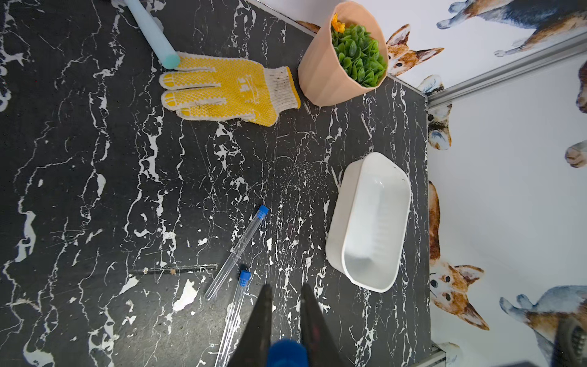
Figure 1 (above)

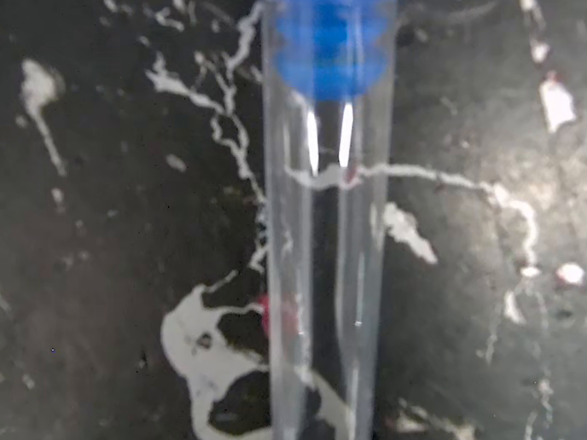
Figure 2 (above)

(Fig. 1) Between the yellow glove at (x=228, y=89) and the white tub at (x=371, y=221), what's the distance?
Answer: 40.9 cm
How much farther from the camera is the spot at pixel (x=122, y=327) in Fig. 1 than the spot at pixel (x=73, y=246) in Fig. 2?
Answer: 18.4 cm
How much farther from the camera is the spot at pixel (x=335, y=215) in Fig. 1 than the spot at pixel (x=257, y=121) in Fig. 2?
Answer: 35.3 cm
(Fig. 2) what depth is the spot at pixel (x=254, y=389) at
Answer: 8.6 cm
